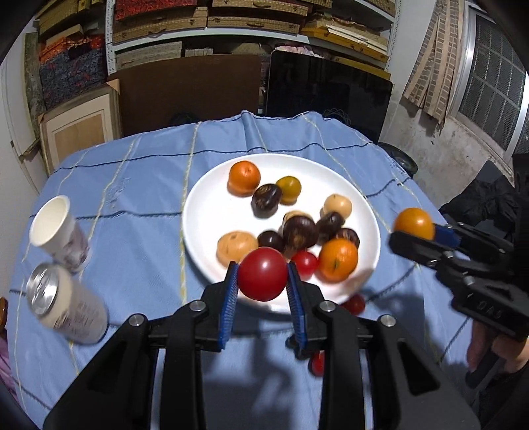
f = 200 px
Question: I'm curious how wide the red tomato located at (263,274) is. (Unit: centimeters)
Answer: about 2.7 cm

Question: Please determine how far apart the white plate located at (214,212) and the orange fruit located at (339,254) are. (Unit: centimeters)
Answer: about 16.6 cm

Question: depth of the white plate located at (214,212)
(Unit: centimeters)
Answer: about 26.8 cm

Question: Is the orange fruit located at (339,254) or the red tomato located at (263,274) the nearer one?
Answer: the red tomato

